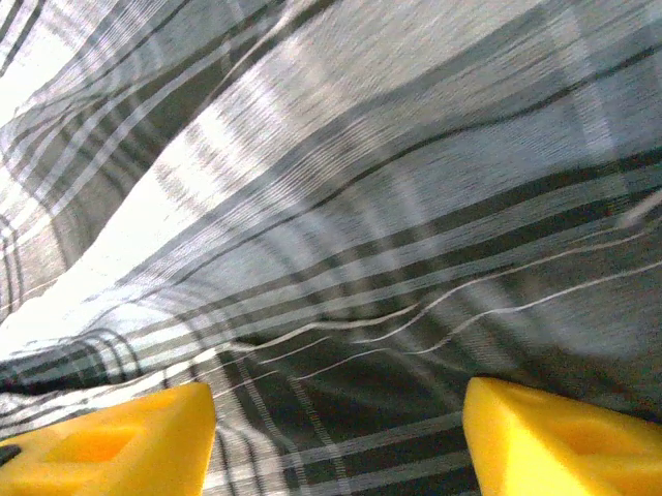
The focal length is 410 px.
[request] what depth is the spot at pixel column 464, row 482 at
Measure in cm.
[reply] Approximately 8.8 cm.
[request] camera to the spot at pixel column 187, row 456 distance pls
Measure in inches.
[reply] Approximately 3.1 in.
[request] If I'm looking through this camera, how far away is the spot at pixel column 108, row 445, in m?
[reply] Approximately 0.072 m.
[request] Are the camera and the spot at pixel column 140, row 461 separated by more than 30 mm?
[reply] Yes.
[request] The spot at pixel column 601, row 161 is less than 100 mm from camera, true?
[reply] Yes.
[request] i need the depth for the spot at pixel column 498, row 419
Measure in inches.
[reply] Approximately 3.0 in.
